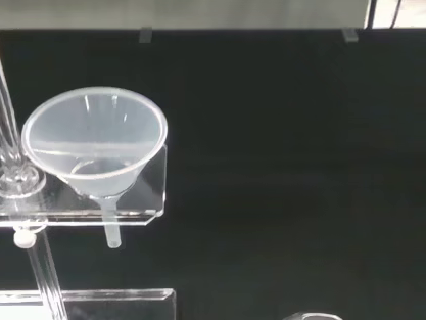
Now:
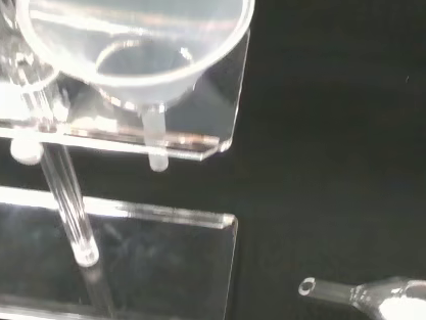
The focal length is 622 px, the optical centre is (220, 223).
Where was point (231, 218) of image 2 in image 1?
[170, 291]
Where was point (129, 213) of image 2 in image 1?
[91, 297]
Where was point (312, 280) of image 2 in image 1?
out of view
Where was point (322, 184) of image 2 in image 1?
[236, 259]
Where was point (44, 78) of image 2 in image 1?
[35, 188]
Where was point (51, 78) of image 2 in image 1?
[40, 188]
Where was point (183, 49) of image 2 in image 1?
[124, 161]
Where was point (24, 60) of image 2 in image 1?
[20, 179]
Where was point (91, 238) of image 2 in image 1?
[64, 317]
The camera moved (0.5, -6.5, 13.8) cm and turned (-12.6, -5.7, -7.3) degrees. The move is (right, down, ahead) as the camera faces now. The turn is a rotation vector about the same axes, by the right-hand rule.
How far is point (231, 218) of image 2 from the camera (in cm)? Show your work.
Match in image 1: (170, 291)
Lens distortion: small
Corrected for the turn = (170, 291) rotated by (12.6, 5.7, 7.3) degrees = (233, 151)
Disparity in y = 151 - 218 = -67 px
Pixels from centre = 151 - 223 = -72 px
Depth = (focal length · move down - pixels from centre · move ahead) / disparity = (622 · (-6.5) - (-72) · 13.8) / (-67) = (-4043 - (-993.6)) / (-67) = -3049.4 / (-67) = 45.5 cm
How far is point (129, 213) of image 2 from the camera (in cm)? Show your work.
Match in image 1: (91, 297)
Lens distortion: small
Corrected for the turn = (91, 297) rotated by (12.6, 5.7, 7.3) degrees = (155, 147)
Disparity in y = 147 - 213 = -66 px
Pixels from centre = 147 - 223 = -76 px
Depth = (focal length · move down - pixels from centre · move ahead) / disparity = (622 · (-6.5) - (-76) · 13.8) / (-66) = (-4043 - (-1048.8)) / (-66) = -2994.2 / (-66) = 45.4 cm
